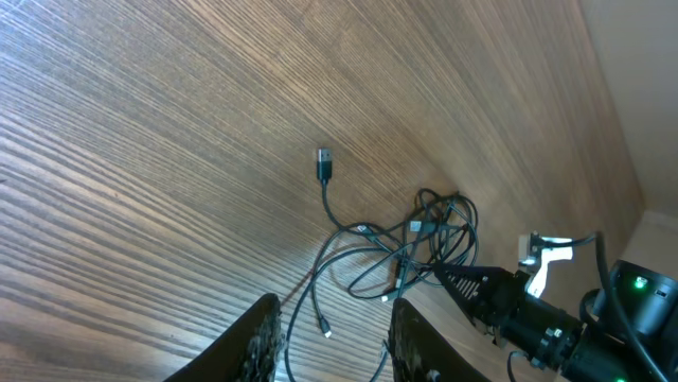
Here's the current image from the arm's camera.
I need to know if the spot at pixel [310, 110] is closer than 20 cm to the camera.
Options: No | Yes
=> No
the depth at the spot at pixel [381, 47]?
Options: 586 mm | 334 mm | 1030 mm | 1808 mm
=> 334 mm
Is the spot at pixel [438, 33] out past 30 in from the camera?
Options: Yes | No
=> No
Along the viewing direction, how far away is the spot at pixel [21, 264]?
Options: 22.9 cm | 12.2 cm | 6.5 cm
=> 22.9 cm
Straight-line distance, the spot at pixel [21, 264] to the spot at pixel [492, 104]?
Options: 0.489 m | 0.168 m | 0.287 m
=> 0.489 m
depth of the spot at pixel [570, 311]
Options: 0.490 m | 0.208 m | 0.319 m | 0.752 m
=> 0.752 m
